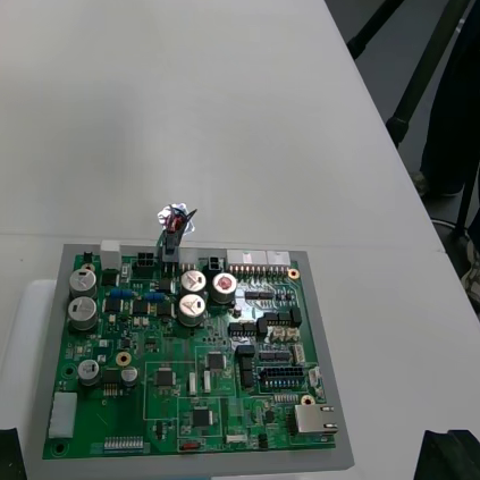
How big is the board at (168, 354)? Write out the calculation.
Physical size ≈ 17.1 cm
Edge pixels: (59, 356), (315, 353)
Size in pixels = √((315 - 59)² + (356 - 353)²) = 256 px
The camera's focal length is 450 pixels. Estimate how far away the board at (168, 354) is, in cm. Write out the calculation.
Distance = focal length · physical size / size in pixels = 450 · 17.1 / 256 = 30.1 cm
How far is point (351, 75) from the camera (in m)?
0.890
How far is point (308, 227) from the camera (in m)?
0.591
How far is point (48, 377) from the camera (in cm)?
27.6
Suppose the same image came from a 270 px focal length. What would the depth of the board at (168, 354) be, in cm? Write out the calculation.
Distance = focal length · physical size / size in pixels = 270 · 17.1 / 256 = 18.0 cm
